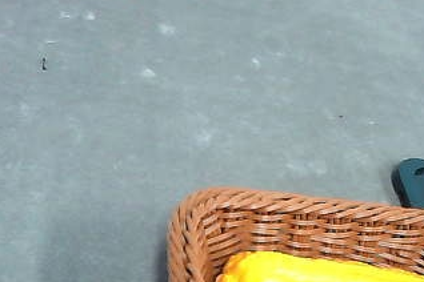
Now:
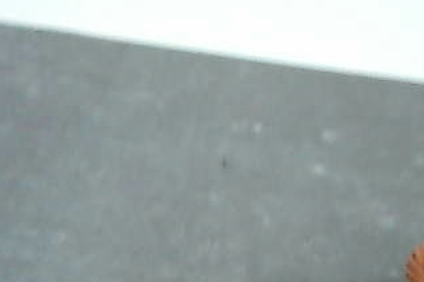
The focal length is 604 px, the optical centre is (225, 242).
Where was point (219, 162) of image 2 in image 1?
[37, 63]
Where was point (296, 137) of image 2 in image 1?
[130, 31]
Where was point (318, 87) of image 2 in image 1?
out of view
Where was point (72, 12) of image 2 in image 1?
out of view
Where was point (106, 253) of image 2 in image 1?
out of view
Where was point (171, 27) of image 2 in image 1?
out of view
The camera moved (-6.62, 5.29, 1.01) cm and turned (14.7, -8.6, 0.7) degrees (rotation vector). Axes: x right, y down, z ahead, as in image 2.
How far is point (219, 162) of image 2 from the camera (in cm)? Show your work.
Match in image 1: (37, 63)
Lens distortion: small
With the camera's turn undone = (37, 63) rotated by (-14.7, 8.6, -0.7) degrees = (137, 228)
Parallax in x = 137 - 219 = -82 px
Pixels from centre = 137 - 225 = -88 px
Depth = (focal length · move right - pixels from centre · move ahead) / parallax = (604 · (-6.62) - (-88) · 1.01) / (-82) = (-3998.48 - (-88.88)) / (-82) = -3909.6 / (-82) = 47.7 cm
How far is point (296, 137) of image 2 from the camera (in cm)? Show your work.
Match in image 1: (130, 31)
Lens distortion: small
With the camera's turn undone = (130, 31) rotated by (-14.7, 8.6, -0.7) degrees = (223, 196)
Parallax in x = 223 - 296 = -73 px
Pixels from centre = 223 - 225 = -2 px
Depth = (focal length · move right - pixels from centre · move ahead) / parallax = (604 · (-6.62) - (-2) · 1.01) / (-73) = (-3998.48 - (-2.02)) / (-73) = -3996.46 / (-73) = 54.7 cm
